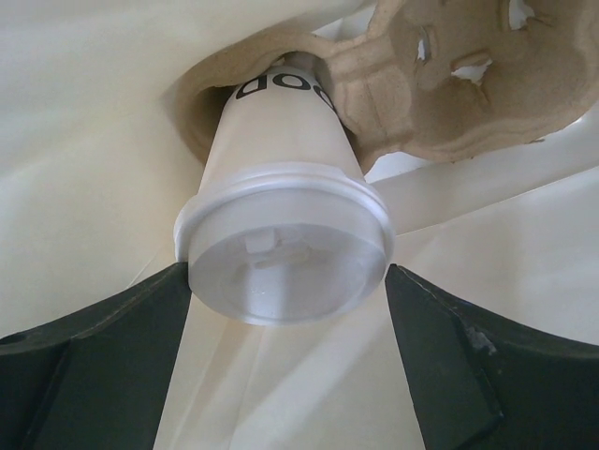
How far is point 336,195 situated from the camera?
0.124m

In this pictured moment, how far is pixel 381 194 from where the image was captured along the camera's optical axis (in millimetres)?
265

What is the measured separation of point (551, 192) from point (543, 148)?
0.032 metres

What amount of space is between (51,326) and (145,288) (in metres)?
0.030

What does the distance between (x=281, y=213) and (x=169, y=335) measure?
0.188 feet

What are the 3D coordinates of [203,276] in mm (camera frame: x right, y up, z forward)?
(-32, -17, 133)

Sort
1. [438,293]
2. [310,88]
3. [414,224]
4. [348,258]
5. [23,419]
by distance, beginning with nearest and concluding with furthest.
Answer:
1. [23,419]
2. [438,293]
3. [348,258]
4. [310,88]
5. [414,224]

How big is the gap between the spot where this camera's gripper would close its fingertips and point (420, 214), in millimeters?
153

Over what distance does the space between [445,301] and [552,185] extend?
0.191 metres

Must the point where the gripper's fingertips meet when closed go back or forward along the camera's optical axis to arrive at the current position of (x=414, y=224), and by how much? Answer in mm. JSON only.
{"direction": "forward", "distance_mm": 122}

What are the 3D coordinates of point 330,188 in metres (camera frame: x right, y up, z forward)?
(0.013, 0.013, 0.122)

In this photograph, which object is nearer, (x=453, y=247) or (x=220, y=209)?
(x=220, y=209)

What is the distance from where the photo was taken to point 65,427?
70mm

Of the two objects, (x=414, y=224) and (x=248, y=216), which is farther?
(x=414, y=224)

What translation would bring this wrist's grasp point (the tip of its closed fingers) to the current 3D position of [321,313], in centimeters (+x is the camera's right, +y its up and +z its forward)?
(1.4, -1.9, 0.9)

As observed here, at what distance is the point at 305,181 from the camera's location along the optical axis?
12.0 centimetres

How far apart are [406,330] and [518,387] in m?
0.061

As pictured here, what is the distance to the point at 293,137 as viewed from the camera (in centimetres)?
14.5

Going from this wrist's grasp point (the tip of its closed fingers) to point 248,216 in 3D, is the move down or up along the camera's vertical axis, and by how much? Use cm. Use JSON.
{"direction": "up", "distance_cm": 2.2}

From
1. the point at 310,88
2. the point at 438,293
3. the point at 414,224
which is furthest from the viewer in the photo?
the point at 414,224

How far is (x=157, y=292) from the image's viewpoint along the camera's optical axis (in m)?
0.114

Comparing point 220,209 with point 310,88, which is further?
point 310,88

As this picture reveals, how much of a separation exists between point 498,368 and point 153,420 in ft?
0.323

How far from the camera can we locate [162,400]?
0.119m

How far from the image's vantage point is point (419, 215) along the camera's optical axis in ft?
0.875

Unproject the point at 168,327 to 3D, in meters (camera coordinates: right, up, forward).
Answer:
(-0.042, -0.034, 0.125)

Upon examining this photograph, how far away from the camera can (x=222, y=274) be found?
13.4 centimetres
